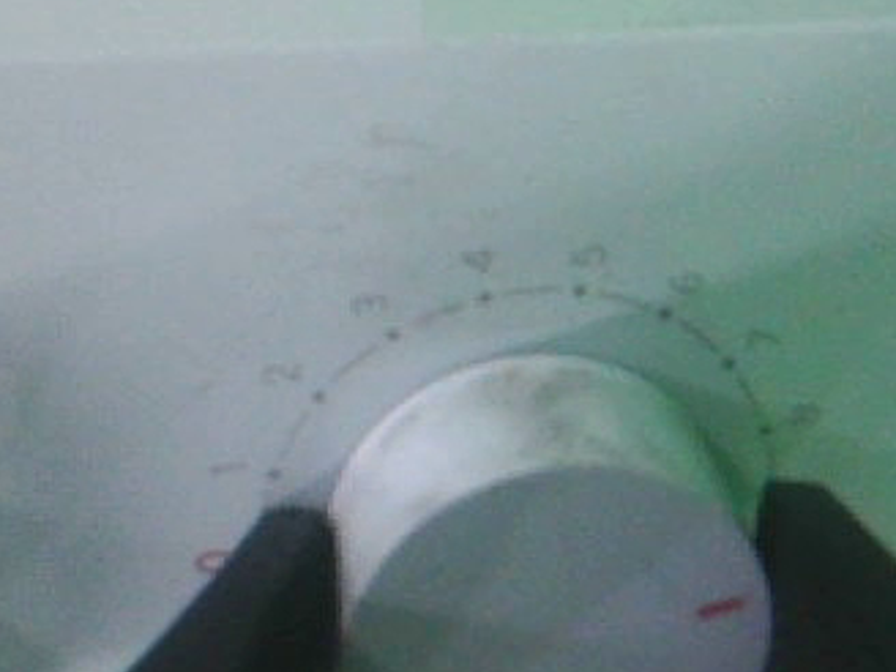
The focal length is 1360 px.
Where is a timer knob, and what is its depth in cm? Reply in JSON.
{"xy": [558, 594], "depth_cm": 10.9}
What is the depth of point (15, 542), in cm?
11.7
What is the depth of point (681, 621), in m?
0.11
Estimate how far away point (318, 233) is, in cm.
11.1
